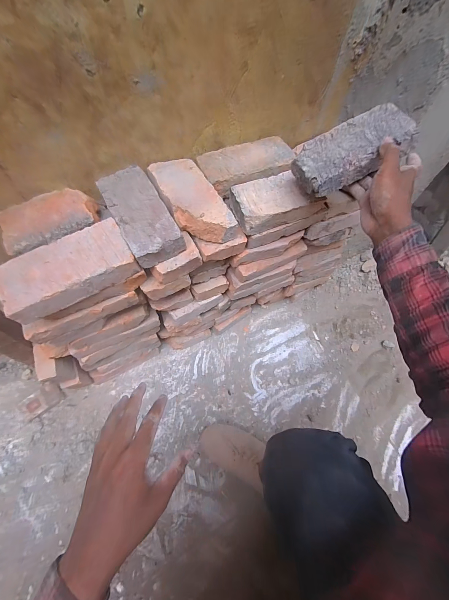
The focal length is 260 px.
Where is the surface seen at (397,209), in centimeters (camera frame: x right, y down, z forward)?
(23.2, -12.2, 35.3)

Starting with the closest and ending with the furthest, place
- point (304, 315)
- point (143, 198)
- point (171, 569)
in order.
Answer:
point (143, 198), point (171, 569), point (304, 315)

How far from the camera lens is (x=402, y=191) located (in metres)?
0.356

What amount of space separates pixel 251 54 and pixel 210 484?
2.845 feet

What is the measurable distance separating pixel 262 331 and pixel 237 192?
1.576ft

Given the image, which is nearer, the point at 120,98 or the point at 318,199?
the point at 120,98

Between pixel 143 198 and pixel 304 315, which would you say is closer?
pixel 143 198

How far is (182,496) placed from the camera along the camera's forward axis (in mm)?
628

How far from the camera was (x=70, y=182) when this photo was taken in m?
0.445

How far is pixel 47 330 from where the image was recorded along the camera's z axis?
1.446ft

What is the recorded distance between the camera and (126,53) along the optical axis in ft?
1.142

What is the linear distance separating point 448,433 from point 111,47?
571 millimetres

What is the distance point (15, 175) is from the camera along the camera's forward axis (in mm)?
403

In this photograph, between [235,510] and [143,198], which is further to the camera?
[235,510]

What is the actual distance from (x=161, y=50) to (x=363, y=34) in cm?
37.8

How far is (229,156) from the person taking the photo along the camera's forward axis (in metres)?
0.505

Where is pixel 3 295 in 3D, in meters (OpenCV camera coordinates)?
(-0.307, -0.006, 0.365)

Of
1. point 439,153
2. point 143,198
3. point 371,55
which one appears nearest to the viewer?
point 143,198

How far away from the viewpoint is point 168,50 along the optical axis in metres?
0.364

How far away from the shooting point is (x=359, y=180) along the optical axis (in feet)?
1.402

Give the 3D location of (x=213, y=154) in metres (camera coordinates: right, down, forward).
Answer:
(-0.022, -0.281, 0.509)

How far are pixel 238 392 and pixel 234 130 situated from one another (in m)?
0.643

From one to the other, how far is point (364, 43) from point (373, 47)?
0.118 ft
